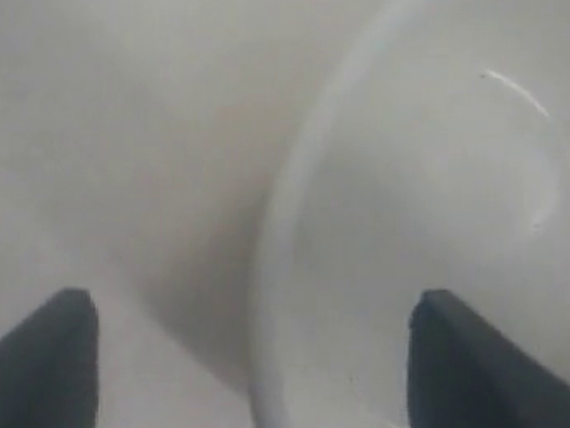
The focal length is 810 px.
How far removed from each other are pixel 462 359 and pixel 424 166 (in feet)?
0.260

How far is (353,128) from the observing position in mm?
166

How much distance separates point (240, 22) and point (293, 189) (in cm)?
3.5

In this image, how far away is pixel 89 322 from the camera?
0.111 metres

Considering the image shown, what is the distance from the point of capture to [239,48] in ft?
0.517

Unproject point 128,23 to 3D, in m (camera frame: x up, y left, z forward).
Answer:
(0.036, 0.029, 0.148)

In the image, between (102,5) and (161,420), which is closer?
(102,5)

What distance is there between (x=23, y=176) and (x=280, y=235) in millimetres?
51

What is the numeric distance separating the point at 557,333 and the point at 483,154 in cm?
4.5

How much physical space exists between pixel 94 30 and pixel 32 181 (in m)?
0.030

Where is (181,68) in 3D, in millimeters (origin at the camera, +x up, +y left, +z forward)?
(28, 20, 154)

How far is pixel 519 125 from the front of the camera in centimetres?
17.9

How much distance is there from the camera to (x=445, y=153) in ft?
0.571

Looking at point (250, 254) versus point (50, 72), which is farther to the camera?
point (250, 254)

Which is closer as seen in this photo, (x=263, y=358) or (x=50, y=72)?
(x=50, y=72)

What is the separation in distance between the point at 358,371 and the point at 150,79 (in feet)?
0.246

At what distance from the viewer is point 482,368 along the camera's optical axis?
0.095 metres

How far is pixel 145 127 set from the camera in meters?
0.153

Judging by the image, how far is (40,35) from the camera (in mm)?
142

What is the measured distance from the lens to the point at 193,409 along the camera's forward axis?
0.553 feet

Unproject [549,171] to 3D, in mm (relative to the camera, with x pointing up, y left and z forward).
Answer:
(10, -59, 183)
